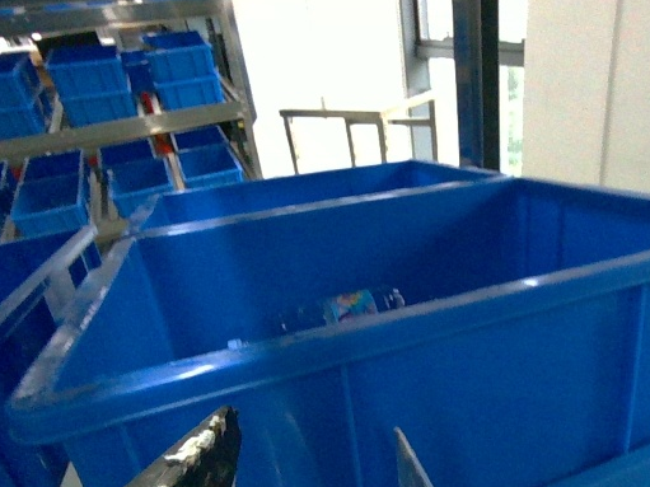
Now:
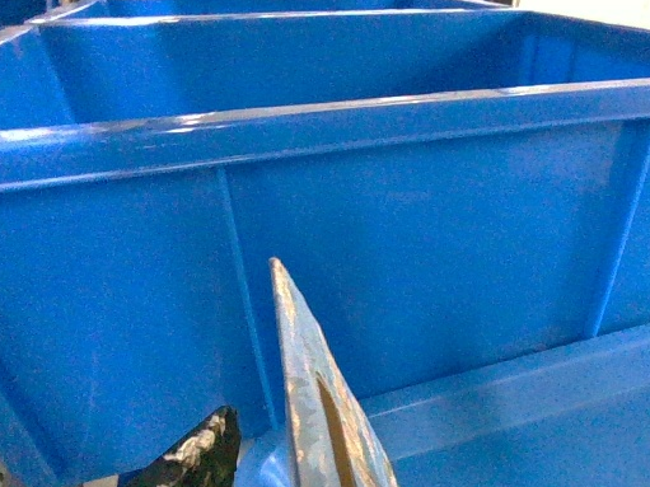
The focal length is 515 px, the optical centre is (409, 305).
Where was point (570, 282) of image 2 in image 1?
[600, 412]
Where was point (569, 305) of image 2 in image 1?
[601, 430]
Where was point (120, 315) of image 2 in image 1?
[264, 483]
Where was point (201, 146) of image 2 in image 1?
[333, 351]
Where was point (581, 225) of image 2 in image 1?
[601, 366]
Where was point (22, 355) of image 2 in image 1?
out of view
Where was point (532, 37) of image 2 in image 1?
[523, 199]
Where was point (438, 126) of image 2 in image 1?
[490, 315]
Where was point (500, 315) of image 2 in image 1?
[547, 446]
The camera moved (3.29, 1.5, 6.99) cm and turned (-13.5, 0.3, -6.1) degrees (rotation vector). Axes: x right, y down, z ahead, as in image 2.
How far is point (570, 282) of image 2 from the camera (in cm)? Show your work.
In image 1: (600, 412)
Lens distortion: small
With the camera's turn undone = (600, 412) rotated by (13.5, -0.3, 6.1) degrees = (587, 308)
Shift in y = 308 - 282 = 26 px
Pixels from centre = 308 - 305 = 3 px
Depth = (focal length × move down - pixels from centre × move ahead) / shift = (515 × 1.5 - 3 × 6.99) / 26 = (772.5 - 20.97) / 26 = 751.53 / 26 = 28.9 cm
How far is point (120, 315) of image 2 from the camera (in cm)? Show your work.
In image 1: (264, 483)
Lens distortion: small
With the camera's turn undone = (264, 483) rotated by (13.5, -0.3, 6.1) degrees = (257, 340)
Shift in x = 257 - 120 = 137 px
Pixels from centre = 257 - 409 = -152 px
Depth = (focal length × move right - pixels from centre × move ahead) / shift = (515 × 3.29 - (-152) × 6.99) / 137 = (1694.35 - (-1062.48)) / 137 = 2756.83 / 137 = 20.1 cm
